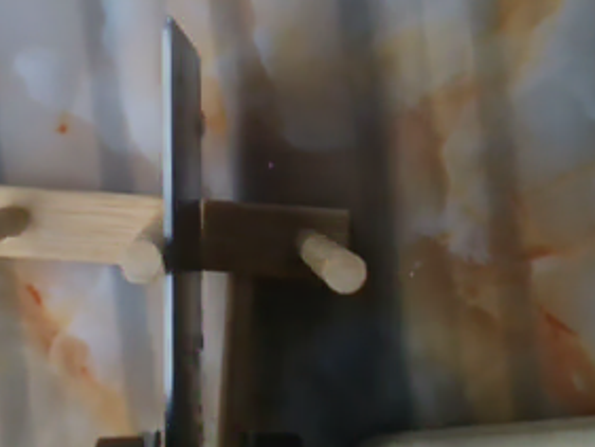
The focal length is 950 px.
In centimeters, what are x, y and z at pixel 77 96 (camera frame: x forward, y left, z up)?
(29.2, 6.8, 4.0)

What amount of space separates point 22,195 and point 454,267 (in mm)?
135

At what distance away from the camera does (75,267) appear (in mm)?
295

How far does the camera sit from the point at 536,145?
0.306 metres

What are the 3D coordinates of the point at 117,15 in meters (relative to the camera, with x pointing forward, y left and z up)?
(0.292, 0.056, 0.064)

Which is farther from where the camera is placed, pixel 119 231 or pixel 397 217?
pixel 397 217

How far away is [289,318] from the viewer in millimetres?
303

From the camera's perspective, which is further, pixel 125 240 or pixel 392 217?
pixel 392 217

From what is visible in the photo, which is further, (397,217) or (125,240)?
(397,217)

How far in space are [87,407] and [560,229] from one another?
0.519 ft

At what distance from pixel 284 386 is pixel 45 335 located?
0.252ft

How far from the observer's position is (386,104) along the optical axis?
0.301 m

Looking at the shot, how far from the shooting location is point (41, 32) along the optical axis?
0.290 m

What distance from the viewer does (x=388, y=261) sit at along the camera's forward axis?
0.998 feet

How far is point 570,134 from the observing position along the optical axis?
307 mm

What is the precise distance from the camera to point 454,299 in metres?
0.307

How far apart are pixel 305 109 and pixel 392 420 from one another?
0.333 feet

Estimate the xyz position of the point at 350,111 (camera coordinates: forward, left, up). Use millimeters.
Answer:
(300, -16, 35)

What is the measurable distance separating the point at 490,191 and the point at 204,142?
91mm

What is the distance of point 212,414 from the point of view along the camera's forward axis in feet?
0.985

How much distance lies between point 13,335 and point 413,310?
0.413ft
